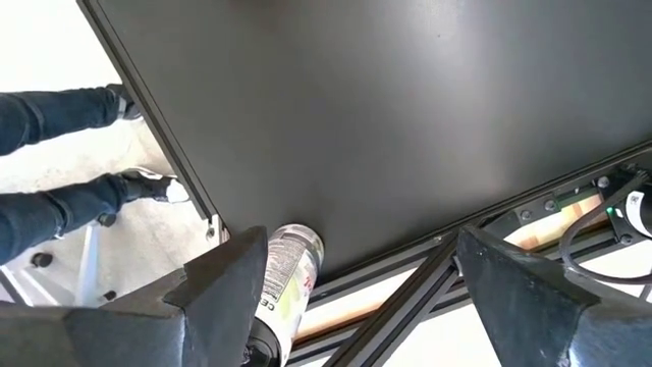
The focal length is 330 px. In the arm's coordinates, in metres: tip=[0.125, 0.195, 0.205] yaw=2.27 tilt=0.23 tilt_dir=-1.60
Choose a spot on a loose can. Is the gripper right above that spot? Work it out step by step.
Loose can: pixel (284, 280)
Going straight down, the gripper lands at: (379, 159)
Error right in the picture ≈ -0.060 m
Error up in the picture ≈ -0.071 m
Picture right, in the arm's axes = (cos(yaw), sin(yaw)) = (cos(2.27), sin(2.27)) = (-0.644, 0.765)
Picture up, in the arm's axes = (-sin(yaw), cos(yaw)) = (-0.765, -0.644)
Move = error right × picture right + error up × picture up = -0.060 × (-0.644, 0.765) + (-0.071) × (-0.765, -0.644) = (0.093, 0.000) m
New position = tip + move = (0.125, 0.195) + (0.093, 0.000) = (0.218, 0.195) m
Length of the move = √(0.093² + 0.000²) = 0.093 m
Lined up (within 0.02 m)? 0.093 ≥ 0.02, so no
